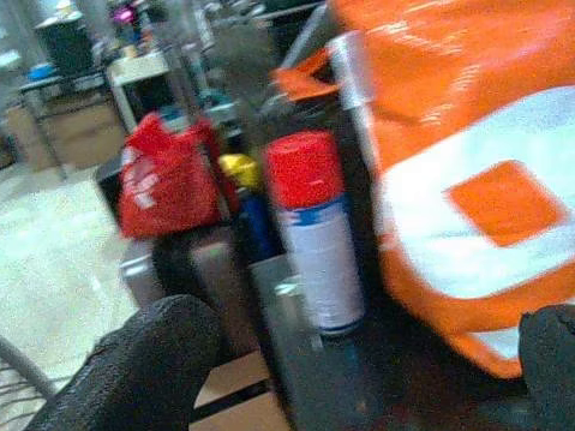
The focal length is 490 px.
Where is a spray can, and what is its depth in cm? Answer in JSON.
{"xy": [303, 161], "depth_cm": 36.6}
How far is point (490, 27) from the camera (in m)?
0.26
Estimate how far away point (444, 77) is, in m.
0.28
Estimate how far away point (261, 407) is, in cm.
84.5
